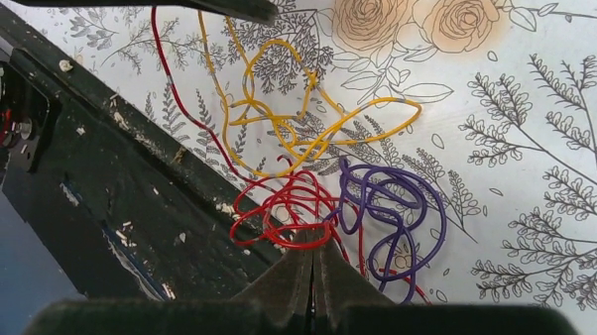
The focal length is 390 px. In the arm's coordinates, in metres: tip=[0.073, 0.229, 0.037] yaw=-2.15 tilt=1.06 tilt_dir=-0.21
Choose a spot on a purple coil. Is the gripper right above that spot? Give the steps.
Purple coil: pixel (393, 177)
Going straight down, the gripper lands at: (347, 234)
Offset right in the picture ≈ 0.022 m
Offset up in the picture ≈ 0.024 m
Picture right, in the arm's axes = (cos(yaw), sin(yaw)) = (cos(-2.15), sin(-2.15)) = (-0.547, -0.837)
Picture up, in the arm's axes = (-sin(yaw), cos(yaw)) = (0.837, -0.547)
Move = offset right × picture right + offset up × picture up = 0.022 × (-0.547, -0.837) + 0.024 × (0.837, -0.547) = (0.008, -0.032) m
New position = tip + move = (0.073, 0.229) + (0.008, -0.032) = (0.081, 0.197) m
Length of the move = √(0.008² + (-0.032)²) = 0.033 m
Lined up (within 0.02 m)? 0.033 ≥ 0.02, so no
